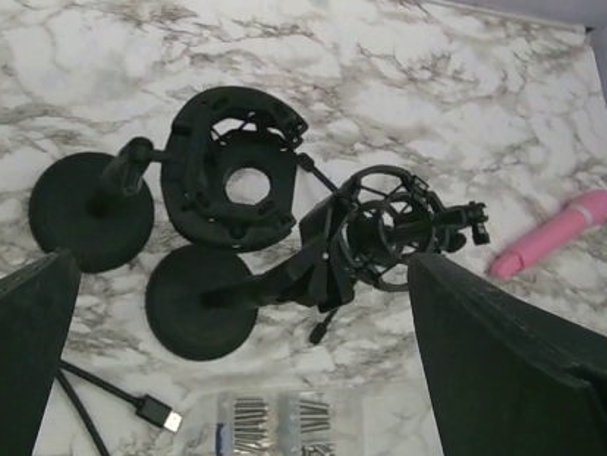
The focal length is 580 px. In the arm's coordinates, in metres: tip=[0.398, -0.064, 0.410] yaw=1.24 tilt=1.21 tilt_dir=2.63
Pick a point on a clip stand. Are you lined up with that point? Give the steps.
Clip stand: at (93, 198)
Where the gripper would land, going straight down: (62, 336)
Offset right in the picture ≈ 0.010 m
Offset up in the picture ≈ 0.116 m
Picture right, in the arm's axes = (cos(yaw), sin(yaw)) = (cos(1.24), sin(1.24)) = (0.325, 0.946)
Picture up, in the arm's axes = (-sin(yaw), cos(yaw)) = (-0.946, 0.325)
Move = offset right × picture right + offset up × picture up = 0.010 × (0.325, 0.946) + 0.116 × (-0.946, 0.325) = (-0.106, 0.047) m
Goal = tip + move = (0.398, -0.064) + (-0.106, 0.047) = (0.292, -0.017) m
Length of the move = √((-0.106)² + 0.047²) = 0.116 m
Lined up (within 0.02 m)? 0.116 ≥ 0.02, so no
